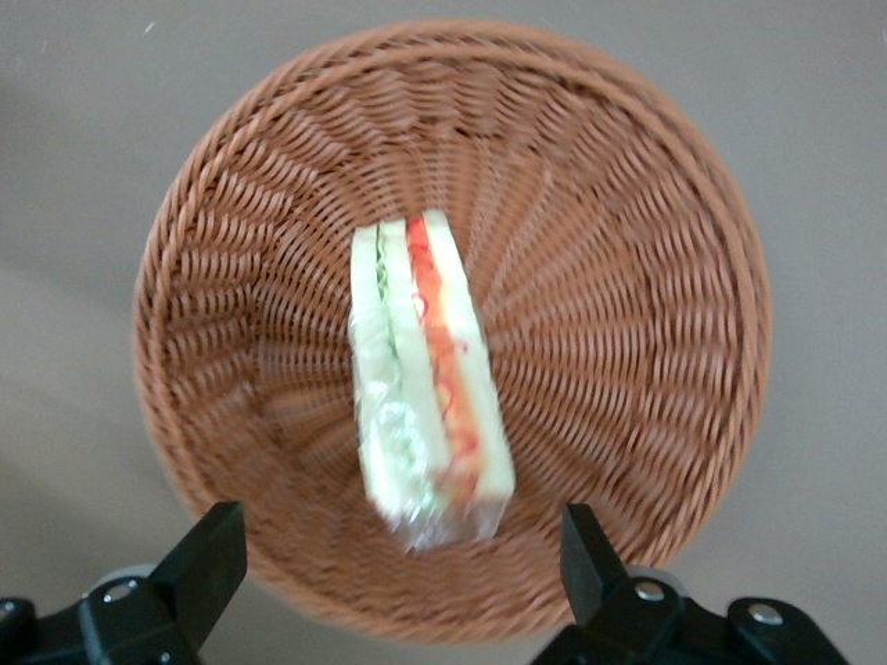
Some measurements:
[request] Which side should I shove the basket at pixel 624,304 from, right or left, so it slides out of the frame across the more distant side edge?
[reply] right
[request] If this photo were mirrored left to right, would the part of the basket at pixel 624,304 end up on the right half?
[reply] no
